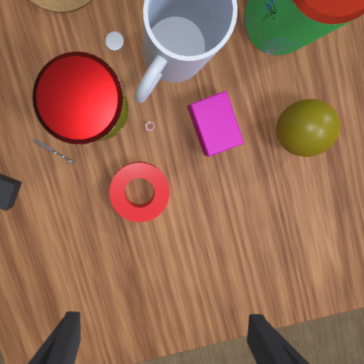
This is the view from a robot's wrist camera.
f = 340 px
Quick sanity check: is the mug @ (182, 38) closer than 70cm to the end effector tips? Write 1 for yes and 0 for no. 1
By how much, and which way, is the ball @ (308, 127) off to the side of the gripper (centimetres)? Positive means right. 14.3
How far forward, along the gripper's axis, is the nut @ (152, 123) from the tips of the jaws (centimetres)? 24.2
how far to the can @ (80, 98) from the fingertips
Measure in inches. 6.5
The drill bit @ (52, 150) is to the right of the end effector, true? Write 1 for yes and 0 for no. 0
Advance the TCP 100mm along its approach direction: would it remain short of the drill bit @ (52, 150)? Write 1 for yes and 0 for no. 1
